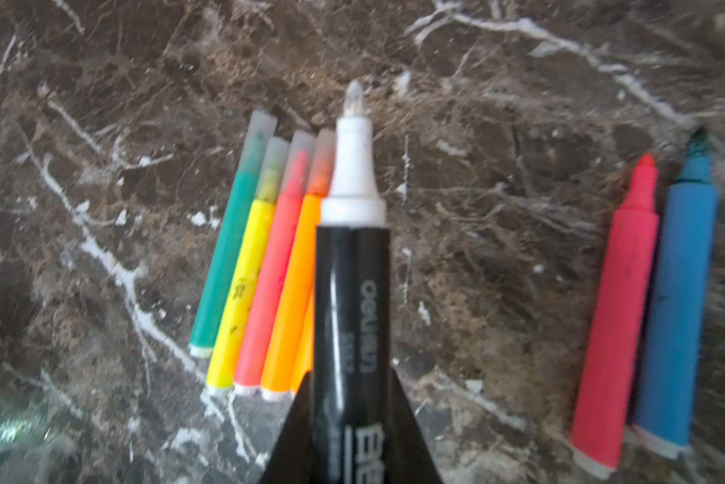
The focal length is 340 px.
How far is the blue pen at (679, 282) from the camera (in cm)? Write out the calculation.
Actual size ≈ 12.2 cm
Edge pixels: (657, 454), (699, 129)
Apparent size = √((699 − 657)² + (454 − 129)²) = 328 px
Depth = focal length × actual size ÷ apparent size = 340 × 12.2 ÷ 328 = 12.6 cm
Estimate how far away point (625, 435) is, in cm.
13.6
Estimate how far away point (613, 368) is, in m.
0.13
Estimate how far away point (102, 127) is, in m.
0.25
